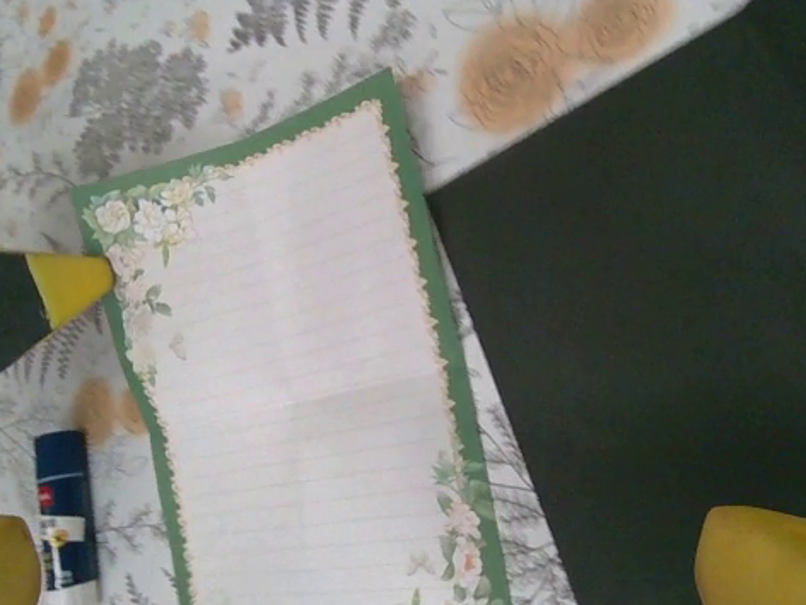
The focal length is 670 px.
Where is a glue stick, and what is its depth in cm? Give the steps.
Position in the image: (69, 535)
Edges: (41, 525), (93, 522)
Apparent span = √((93 - 41)² + (525 - 522)²) = 52 px
Actual span ≈ 2.7 cm
Distance = focal length · actual span / apparent span = 670 · 2.7 / 52 = 34.8 cm
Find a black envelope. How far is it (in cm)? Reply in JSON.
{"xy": [675, 262], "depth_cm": 21.6}
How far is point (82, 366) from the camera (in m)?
0.395
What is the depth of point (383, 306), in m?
0.279
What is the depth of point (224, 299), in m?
0.320
